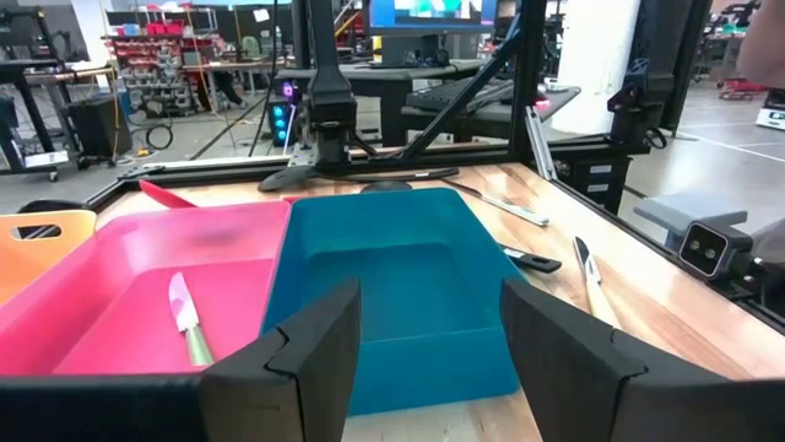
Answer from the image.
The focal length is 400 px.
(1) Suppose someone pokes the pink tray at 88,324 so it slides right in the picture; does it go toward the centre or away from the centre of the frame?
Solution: toward the centre
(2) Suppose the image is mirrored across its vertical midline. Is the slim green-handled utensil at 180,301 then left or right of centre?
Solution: right
